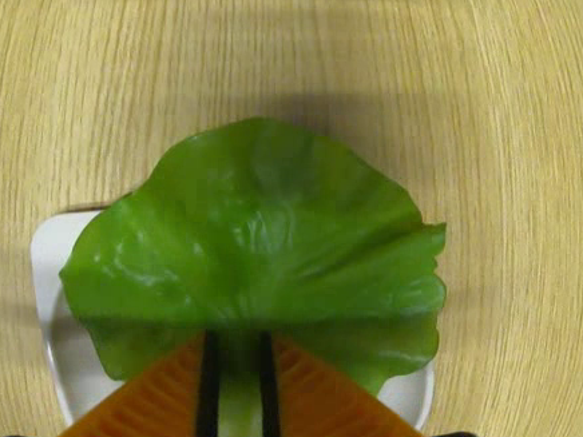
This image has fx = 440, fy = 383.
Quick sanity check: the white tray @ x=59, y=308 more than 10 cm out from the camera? yes
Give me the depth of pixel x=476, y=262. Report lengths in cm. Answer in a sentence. Pixel x=476, y=262 has a depth from the camera of 17.2 cm.
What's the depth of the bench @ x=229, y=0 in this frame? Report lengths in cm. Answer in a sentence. The camera is separated from the bench @ x=229, y=0 by 16.4 cm.
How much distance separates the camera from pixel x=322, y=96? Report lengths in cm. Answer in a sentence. Pixel x=322, y=96 lies at roughly 16.7 cm from the camera.
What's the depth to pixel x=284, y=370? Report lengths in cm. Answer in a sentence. The estimated depth of pixel x=284, y=370 from the camera is 12.0 cm.
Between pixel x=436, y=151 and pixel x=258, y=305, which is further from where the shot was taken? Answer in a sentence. Of pixel x=258, y=305 and pixel x=436, y=151, the one farther from the camera is pixel x=436, y=151.
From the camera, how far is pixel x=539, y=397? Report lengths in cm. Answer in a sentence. The range from the camera to pixel x=539, y=397 is 17.6 cm.
